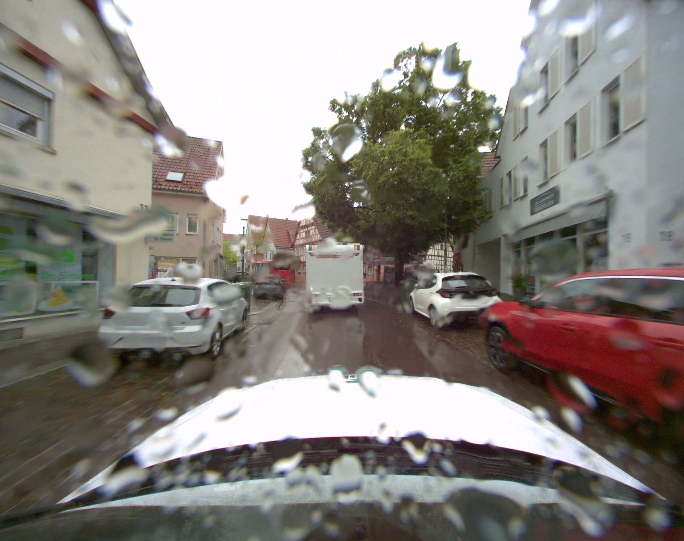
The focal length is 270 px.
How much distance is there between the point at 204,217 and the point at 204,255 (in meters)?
2.46

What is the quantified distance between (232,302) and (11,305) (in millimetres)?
4299

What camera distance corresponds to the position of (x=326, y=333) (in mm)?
10005

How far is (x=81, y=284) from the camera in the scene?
284 inches

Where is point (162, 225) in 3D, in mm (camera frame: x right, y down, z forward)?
(-5436, -1350, 8394)

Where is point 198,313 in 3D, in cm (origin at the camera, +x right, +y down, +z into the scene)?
(-243, 72, 466)

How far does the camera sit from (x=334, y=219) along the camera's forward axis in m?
17.1

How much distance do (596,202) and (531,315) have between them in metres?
5.50

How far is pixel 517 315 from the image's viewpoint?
362 centimetres

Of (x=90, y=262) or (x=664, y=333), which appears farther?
(x=90, y=262)

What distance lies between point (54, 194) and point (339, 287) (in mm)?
7746

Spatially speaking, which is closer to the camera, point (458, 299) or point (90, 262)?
point (458, 299)

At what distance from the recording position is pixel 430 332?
7732 mm

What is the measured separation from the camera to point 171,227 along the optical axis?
329 inches

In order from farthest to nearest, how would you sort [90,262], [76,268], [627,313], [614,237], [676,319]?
[90,262]
[76,268]
[614,237]
[627,313]
[676,319]

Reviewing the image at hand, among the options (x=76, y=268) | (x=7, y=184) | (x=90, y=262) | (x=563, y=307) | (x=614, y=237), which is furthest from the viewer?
(x=90, y=262)

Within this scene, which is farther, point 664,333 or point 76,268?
point 76,268

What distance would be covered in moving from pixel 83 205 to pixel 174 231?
80.0 inches

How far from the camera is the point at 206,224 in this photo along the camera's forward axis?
59.6 ft

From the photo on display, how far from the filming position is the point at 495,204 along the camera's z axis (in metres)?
13.5

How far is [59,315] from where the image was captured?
6251mm

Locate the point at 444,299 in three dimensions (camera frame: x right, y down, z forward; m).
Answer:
(2.62, 0.73, 6.81)

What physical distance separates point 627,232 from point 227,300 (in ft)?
29.4
